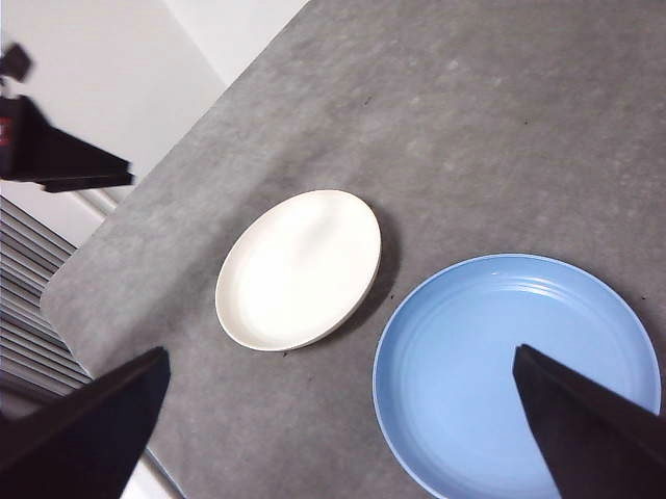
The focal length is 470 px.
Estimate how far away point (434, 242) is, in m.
0.464
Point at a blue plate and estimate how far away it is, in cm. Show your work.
Position in the image: (447, 402)
Edge pixels: (402, 464), (610, 288)
Size in the image = √((610 − 402)² + (464 − 288)²) = 272 px
Actual size ≈ 19.7 cm
Distance from the camera = focal length × actual size / size in the image = 470 × 19.7 / 272 = 34.0 cm
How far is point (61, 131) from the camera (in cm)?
33.3
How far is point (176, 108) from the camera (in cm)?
147.0
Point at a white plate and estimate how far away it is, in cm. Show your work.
Position in the image: (299, 270)
Edge pixels: (232, 338), (366, 204)
Size in the image = √((366 − 232)² + (338 − 204)²) = 190 px
Actual size ≈ 19.7 cm
Distance from the camera = focal length × actual size / size in the image = 470 × 19.7 / 190 = 48.7 cm
